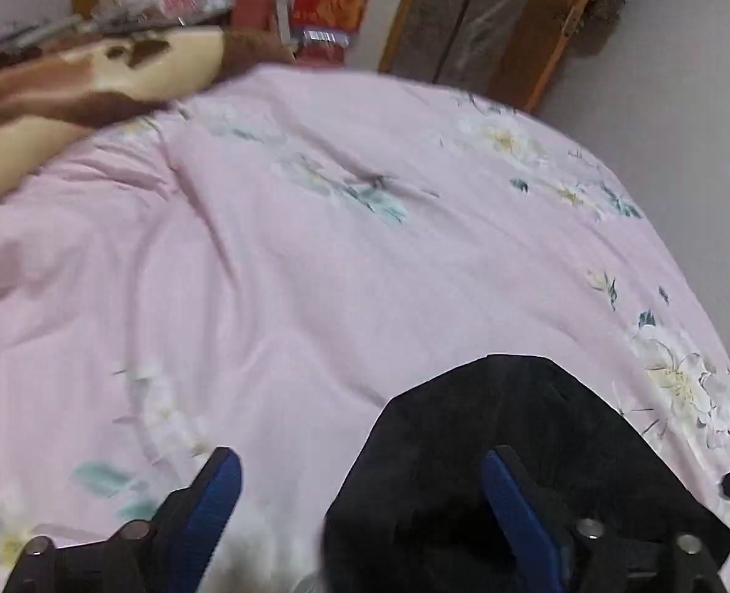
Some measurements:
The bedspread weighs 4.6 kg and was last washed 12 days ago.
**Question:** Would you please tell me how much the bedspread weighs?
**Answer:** The bedspread weighs 4.6 kg.

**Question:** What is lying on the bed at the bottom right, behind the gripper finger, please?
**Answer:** A piece of black cloth.

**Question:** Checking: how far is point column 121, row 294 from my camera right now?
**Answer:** Approximately 10 inches.

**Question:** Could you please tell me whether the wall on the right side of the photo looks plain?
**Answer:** Yes, the wall on the right looks plain.

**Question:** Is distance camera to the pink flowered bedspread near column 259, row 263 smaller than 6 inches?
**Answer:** No.

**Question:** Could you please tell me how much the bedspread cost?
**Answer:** I'm sorry, but the photo doesn't show what the bedspread cost.

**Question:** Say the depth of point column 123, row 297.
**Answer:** Approximately 10 inches.

